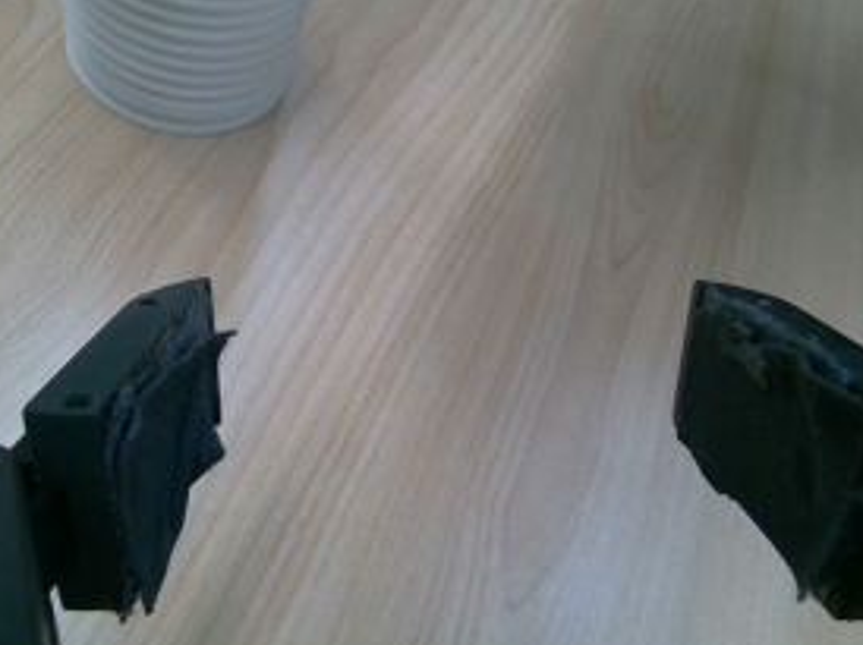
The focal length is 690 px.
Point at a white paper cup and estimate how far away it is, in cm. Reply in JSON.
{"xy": [184, 7], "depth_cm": 17.8}
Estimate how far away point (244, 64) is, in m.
0.201
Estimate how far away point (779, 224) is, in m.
0.289
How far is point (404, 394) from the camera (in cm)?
19.9
